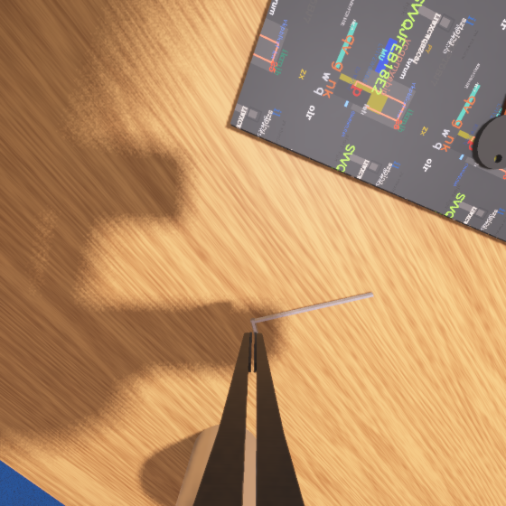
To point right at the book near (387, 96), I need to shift 6.3 cm right and 10.6 cm up.
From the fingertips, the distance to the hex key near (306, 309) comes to 5.9 cm.
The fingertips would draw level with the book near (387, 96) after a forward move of 3.6 cm.
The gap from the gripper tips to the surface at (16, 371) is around 17.1 cm.
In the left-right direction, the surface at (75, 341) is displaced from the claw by 11.4 cm left.
